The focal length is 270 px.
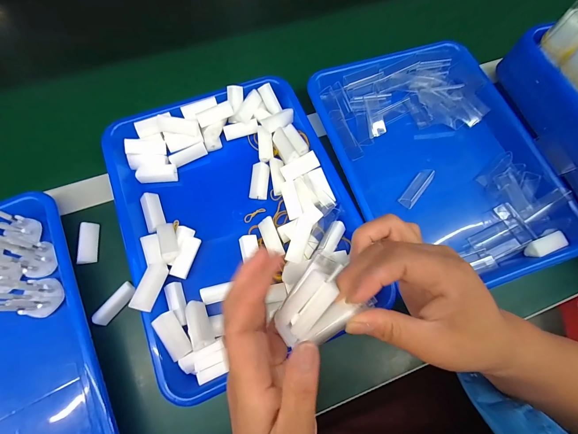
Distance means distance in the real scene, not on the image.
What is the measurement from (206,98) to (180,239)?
0.600ft

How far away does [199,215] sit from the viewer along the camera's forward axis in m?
0.33

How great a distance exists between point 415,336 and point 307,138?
25.5cm

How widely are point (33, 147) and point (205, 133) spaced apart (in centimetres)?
131.2

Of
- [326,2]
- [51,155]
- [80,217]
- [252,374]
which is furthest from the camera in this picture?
[326,2]

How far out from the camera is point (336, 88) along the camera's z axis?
0.39 meters

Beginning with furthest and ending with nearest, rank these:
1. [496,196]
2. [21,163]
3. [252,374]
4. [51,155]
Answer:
[51,155] → [21,163] → [496,196] → [252,374]

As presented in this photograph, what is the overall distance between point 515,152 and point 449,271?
0.31m

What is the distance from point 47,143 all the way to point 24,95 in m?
0.21

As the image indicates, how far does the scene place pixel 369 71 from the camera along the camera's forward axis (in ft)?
1.30

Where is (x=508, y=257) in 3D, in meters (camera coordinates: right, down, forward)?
(0.272, 0.050, 0.340)

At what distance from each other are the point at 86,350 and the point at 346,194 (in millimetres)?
304

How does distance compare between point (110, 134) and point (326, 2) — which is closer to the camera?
point (110, 134)

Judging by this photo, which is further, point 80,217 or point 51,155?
point 51,155

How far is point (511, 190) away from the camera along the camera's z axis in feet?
1.10

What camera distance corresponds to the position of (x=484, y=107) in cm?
38.3

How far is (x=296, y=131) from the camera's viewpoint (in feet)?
1.13

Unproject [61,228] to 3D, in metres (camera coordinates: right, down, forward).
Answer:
(-0.248, 0.013, 0.298)

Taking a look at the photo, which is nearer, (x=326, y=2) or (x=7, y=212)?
(x=7, y=212)

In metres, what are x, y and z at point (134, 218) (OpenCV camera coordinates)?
(-0.177, 0.002, 0.312)

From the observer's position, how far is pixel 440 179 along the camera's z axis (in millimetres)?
362

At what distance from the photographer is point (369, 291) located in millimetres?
162

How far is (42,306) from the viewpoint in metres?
0.28
